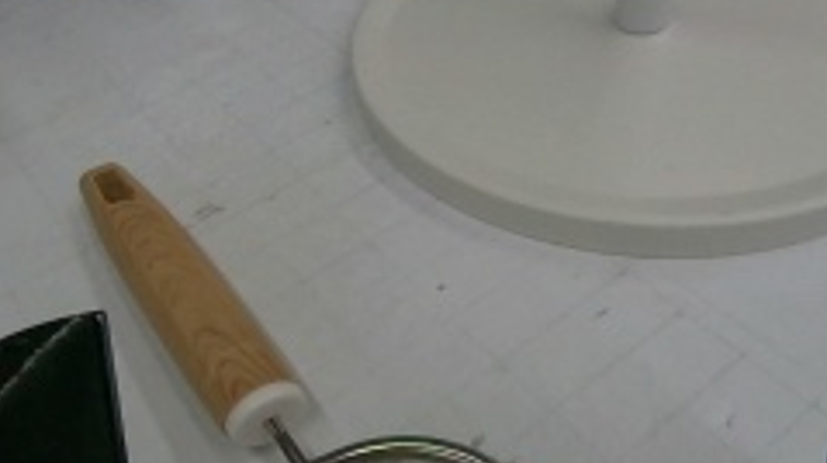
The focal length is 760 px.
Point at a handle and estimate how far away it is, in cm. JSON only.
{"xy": [188, 309], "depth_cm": 19.2}
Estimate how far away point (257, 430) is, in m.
0.177
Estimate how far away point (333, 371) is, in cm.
20.0
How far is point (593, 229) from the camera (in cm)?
21.2
